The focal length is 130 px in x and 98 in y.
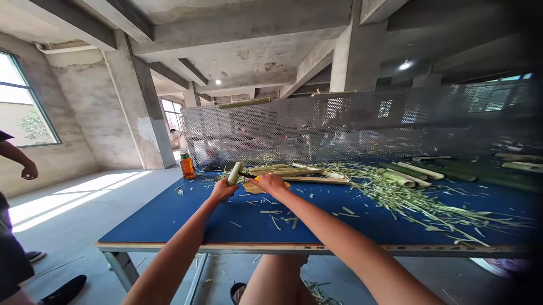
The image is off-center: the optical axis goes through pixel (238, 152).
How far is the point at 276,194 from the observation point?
1.284 feet

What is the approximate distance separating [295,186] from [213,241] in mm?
388

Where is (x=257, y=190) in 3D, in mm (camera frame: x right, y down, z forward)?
(73, 198, 525)

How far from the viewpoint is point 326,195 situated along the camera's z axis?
0.481 meters

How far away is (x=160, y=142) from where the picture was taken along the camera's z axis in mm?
3622

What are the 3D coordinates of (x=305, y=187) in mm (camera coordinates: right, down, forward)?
(266, 191, 540)

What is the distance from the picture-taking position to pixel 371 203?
417mm

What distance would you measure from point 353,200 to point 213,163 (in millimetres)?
745

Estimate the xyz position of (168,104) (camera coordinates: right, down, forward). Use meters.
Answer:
(-3.960, -3.537, 7.566)

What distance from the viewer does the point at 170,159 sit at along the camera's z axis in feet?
13.374

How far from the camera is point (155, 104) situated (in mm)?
3168

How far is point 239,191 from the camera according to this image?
528 mm

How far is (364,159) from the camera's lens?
2.897ft

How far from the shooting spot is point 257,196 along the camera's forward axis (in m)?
0.490
